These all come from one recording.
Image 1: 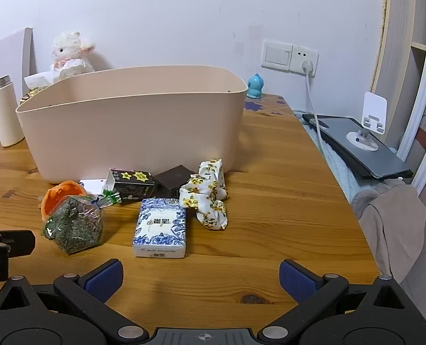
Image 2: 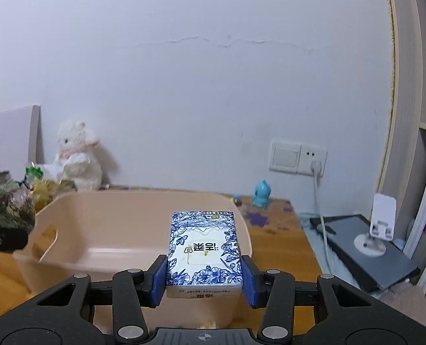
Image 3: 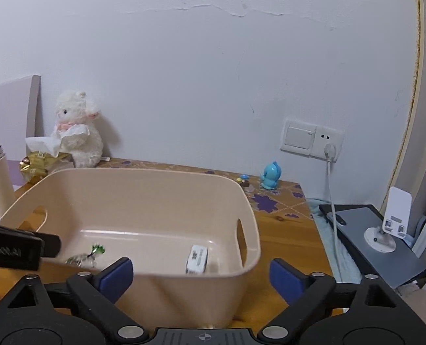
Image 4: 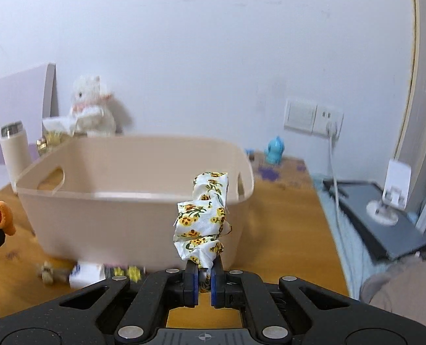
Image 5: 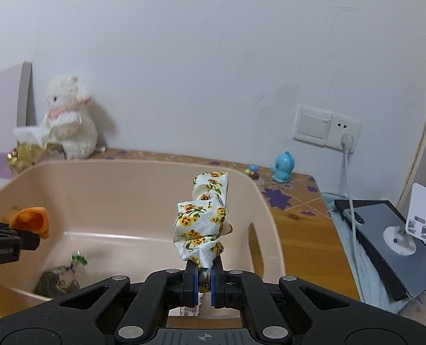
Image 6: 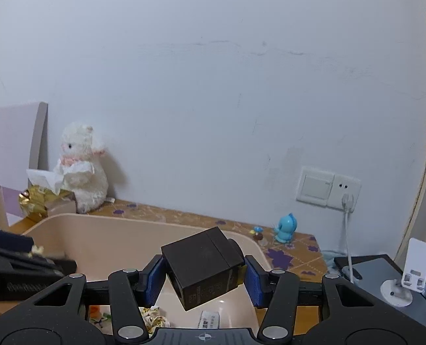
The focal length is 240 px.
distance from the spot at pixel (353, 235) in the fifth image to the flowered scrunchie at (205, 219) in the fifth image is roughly 439 millimeters
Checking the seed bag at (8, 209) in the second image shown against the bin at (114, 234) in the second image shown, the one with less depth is the seed bag.
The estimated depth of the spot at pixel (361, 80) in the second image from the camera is 605 millimeters.
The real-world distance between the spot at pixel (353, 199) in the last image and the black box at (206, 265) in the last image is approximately 591 millimeters.
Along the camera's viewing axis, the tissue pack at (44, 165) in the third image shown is 512 millimeters out.
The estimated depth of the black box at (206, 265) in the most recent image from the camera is 116 millimeters.
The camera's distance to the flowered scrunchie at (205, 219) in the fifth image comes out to 129 millimeters.
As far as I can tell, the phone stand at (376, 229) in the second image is 474 millimeters from the camera.
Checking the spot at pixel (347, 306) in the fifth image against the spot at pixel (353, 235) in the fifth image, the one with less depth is the spot at pixel (347, 306) in the fifth image.
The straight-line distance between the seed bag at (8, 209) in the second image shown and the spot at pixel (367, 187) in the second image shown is 880 millimeters.
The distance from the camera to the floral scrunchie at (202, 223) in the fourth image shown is 130 millimeters.
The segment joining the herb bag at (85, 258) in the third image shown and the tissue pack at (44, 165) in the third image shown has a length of 340 millimeters.
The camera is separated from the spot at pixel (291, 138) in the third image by 636 millimeters.
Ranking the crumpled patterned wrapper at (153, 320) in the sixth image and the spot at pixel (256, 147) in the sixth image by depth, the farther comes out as the spot at pixel (256, 147) in the sixth image.
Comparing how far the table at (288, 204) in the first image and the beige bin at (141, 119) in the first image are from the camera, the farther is the table.
